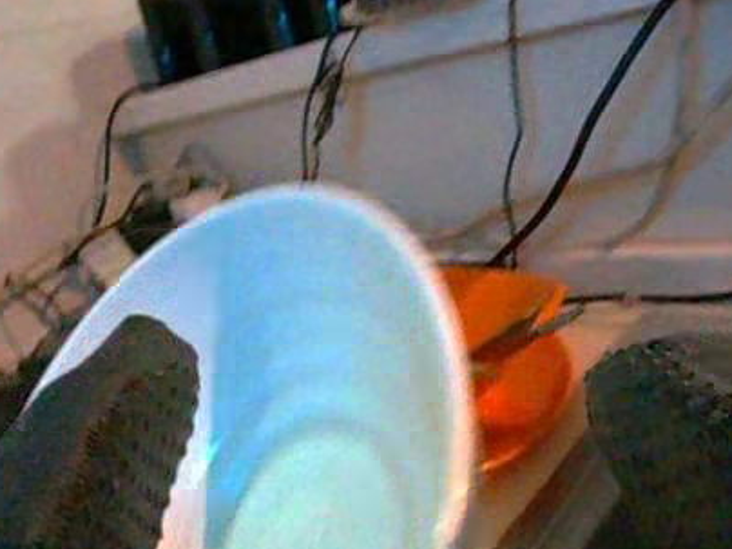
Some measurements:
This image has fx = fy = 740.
Need depth of the point at (665, 448) from the camera.
about 84 millimetres
How far into the scene is the point at (441, 305), counting from the camera?
about 149 millimetres
what depth is the point at (636, 231) at
about 530 millimetres
Distance of the point at (683, 375) from the lens?
about 87 millimetres
Which of the point at (616, 58) and the point at (683, 500) is the camera farther from?
the point at (616, 58)
